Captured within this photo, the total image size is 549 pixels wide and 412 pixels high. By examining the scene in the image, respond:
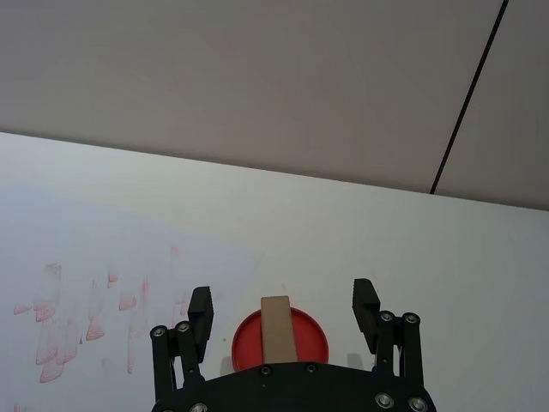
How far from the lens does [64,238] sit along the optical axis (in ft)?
1.008

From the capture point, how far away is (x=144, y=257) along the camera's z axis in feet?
0.962

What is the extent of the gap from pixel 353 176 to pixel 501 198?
0.524 feet

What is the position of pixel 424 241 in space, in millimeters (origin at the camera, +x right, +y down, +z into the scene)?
(142, 33, 314)

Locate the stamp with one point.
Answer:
[275,333]

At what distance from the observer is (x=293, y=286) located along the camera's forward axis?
0.909 feet

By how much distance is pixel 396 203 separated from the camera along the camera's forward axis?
0.351 metres

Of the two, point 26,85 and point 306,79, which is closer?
point 306,79

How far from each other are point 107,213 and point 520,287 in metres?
0.380

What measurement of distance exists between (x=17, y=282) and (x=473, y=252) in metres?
0.393

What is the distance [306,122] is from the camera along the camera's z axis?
0.365m

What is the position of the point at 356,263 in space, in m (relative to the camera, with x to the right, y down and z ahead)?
(0.074, 0.050, 0.295)

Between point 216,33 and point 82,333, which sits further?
point 216,33

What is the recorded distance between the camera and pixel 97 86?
0.398 metres

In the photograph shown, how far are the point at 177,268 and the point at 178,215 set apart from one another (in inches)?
2.55

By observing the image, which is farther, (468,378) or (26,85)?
(26,85)

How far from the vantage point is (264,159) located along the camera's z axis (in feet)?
1.322

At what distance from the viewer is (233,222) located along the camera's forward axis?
32.7 cm
